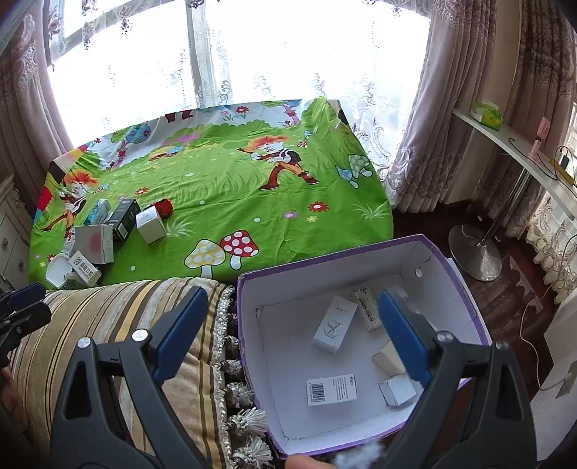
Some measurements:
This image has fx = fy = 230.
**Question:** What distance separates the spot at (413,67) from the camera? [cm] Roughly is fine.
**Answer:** The depth is 66 centimetres.

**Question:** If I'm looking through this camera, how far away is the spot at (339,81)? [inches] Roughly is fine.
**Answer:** Estimated at 28 inches.

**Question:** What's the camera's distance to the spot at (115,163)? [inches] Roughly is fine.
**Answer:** It's 22 inches away.

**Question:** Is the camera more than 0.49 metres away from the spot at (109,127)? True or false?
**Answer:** true

